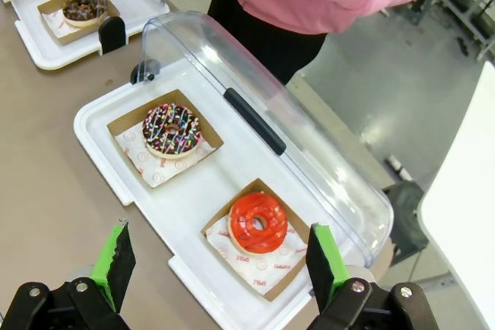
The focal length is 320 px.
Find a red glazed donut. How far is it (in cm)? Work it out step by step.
Location: (259, 207)
Opposite edges: (257, 192), (257, 253)
Apparent size = 253 − 192 = 61 px
Physical size ≈ 9.2 cm
Distance = focal length × physical size ÷ apparent size = 320 × 9.2 ÷ 61 = 48.3 cm
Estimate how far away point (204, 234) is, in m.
0.451
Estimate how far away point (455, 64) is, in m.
2.822
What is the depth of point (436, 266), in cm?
155.4
